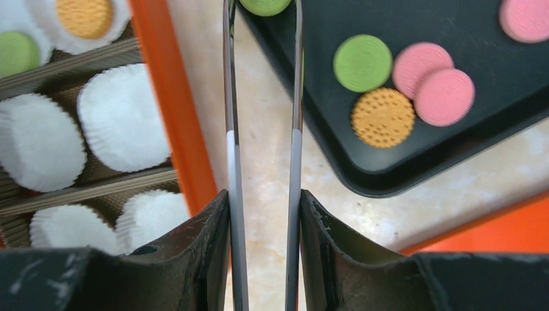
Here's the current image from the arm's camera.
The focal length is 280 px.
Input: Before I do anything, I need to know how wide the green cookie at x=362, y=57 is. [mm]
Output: 46 millimetres
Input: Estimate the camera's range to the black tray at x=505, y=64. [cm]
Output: 21.8 centimetres
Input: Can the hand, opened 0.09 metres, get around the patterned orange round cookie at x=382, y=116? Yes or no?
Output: yes
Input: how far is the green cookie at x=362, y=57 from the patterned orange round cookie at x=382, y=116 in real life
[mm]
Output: 49 millimetres
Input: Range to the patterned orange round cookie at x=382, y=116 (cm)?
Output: 22.6 centimetres
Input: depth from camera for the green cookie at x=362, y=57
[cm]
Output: 22.4 centimetres
